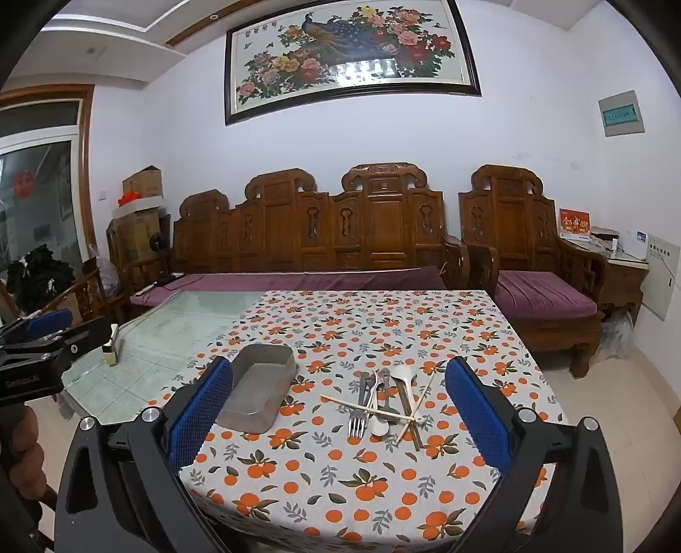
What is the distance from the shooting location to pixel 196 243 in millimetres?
1872

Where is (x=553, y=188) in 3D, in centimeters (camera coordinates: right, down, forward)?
(142.4, -65.9, 121.5)

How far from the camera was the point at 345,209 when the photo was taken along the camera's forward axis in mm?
1576

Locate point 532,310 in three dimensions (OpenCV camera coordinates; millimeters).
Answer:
(800, 95, 866)

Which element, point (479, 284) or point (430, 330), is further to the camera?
point (479, 284)

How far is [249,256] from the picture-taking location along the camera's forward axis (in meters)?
1.763

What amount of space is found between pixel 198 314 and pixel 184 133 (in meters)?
1.828

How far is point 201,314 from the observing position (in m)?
0.877

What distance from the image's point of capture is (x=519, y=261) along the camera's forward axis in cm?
133.6

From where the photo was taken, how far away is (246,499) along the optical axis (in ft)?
0.850

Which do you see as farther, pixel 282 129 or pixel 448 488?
pixel 282 129

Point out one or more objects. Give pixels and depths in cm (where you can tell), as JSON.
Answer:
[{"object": "fork", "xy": [358, 419], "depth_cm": 40.8}, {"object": "tray", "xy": [260, 409]}, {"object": "white spoon", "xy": [404, 374], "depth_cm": 48.6}]

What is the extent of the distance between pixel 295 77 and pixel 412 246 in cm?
142.9

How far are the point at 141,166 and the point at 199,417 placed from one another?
2.967 m

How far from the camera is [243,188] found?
1.736 meters

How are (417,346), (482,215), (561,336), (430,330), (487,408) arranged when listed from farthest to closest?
(482,215)
(561,336)
(430,330)
(417,346)
(487,408)

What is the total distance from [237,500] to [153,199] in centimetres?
233.0

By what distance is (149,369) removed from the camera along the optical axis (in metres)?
0.556
